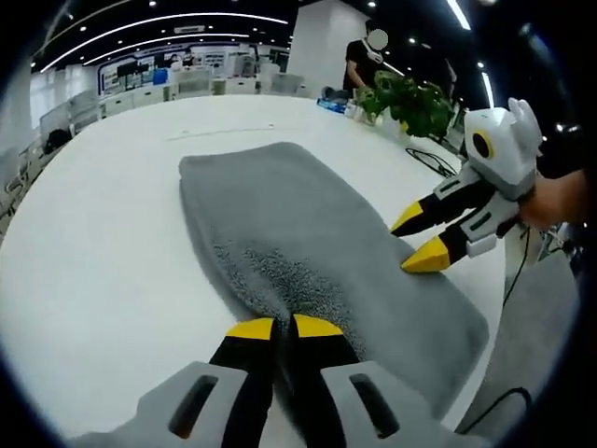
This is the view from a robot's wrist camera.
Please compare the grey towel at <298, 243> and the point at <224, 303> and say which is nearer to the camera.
The point at <224, 303>.
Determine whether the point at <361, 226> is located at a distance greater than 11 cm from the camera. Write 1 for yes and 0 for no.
1
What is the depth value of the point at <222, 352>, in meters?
0.069 m.
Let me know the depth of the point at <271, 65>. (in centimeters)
241.5 cm.
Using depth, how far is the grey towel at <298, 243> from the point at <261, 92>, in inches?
110.6 in.
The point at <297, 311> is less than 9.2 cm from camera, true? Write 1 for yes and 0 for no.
0
